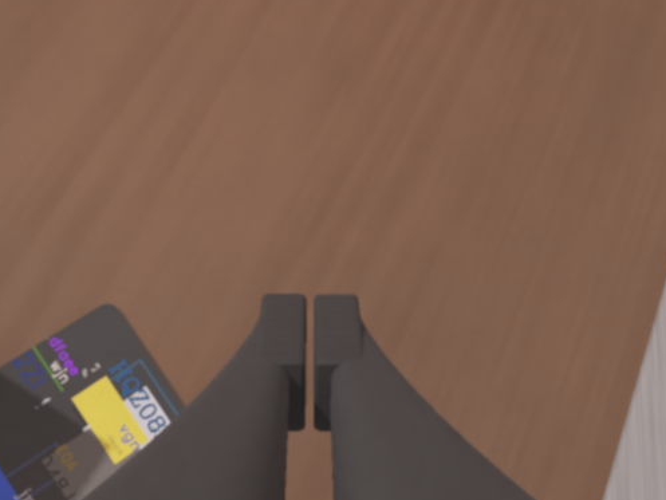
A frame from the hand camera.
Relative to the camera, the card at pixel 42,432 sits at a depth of 7.8 inches.
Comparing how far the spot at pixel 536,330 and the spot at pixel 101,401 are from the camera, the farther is the spot at pixel 536,330.
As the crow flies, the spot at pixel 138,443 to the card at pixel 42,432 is 0.9 inches.
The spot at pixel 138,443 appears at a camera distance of 8.1 inches.
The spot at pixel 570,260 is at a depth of 10.4 inches.
